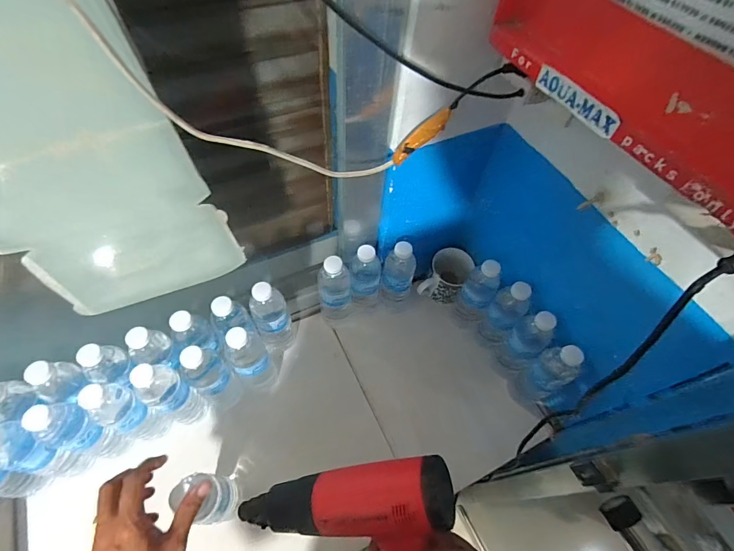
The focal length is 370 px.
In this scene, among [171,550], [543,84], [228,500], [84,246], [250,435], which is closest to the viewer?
[543,84]

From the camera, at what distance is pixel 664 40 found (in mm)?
263

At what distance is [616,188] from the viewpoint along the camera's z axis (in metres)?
0.446

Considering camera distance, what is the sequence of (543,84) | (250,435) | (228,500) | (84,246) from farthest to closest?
(250,435), (228,500), (84,246), (543,84)

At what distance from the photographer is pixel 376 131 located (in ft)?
1.574

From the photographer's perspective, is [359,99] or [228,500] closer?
[359,99]

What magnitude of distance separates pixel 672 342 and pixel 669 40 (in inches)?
13.42

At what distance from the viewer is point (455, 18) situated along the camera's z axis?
407mm

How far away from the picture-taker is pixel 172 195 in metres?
0.441

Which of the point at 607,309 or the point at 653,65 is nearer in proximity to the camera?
the point at 653,65

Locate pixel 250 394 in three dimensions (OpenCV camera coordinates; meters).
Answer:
(-0.219, 0.225, 0.703)

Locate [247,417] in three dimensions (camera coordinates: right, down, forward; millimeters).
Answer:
(-221, 262, 686)

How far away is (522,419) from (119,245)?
2.451 feet

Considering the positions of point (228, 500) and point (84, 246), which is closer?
point (84, 246)

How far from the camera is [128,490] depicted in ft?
1.311

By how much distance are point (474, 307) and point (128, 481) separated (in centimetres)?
57.4

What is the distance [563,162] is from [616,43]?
224 millimetres

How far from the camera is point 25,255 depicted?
0.419m

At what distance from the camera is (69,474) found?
0.620 metres

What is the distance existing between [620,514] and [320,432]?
1.497ft

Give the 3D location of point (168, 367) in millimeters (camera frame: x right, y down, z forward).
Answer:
(-307, 142, 575)

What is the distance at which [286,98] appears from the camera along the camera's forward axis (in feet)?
2.324

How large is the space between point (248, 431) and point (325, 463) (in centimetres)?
15.1
